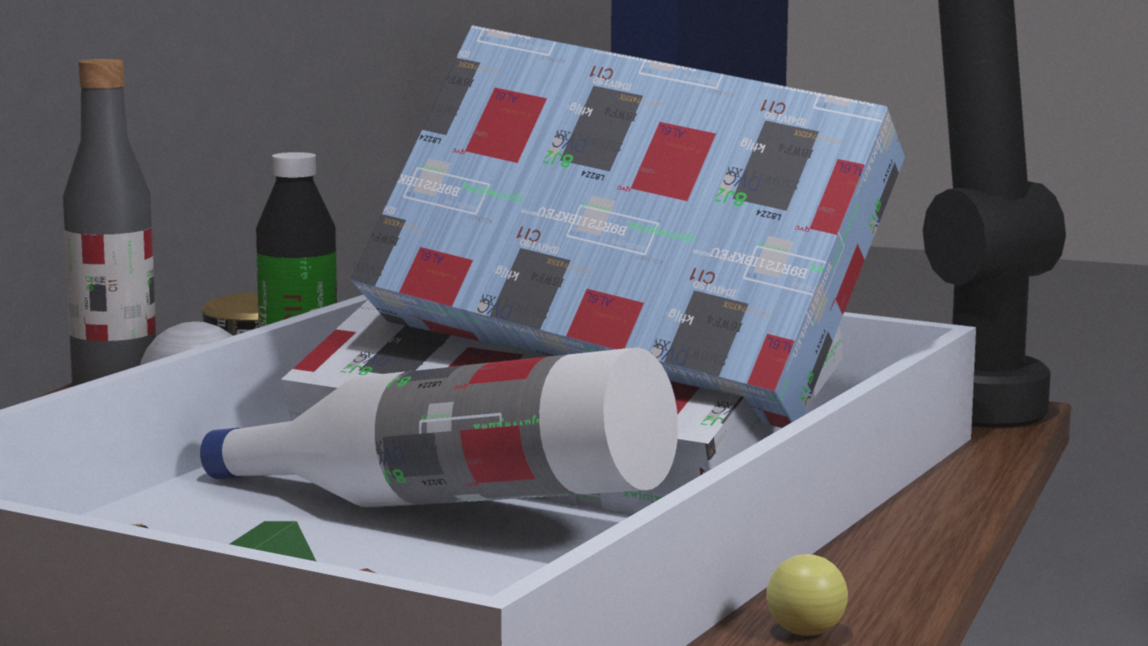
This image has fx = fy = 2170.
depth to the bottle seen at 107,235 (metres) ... 1.5
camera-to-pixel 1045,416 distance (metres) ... 1.5
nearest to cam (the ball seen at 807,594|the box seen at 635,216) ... ball
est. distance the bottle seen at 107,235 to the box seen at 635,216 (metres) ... 0.4
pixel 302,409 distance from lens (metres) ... 1.3
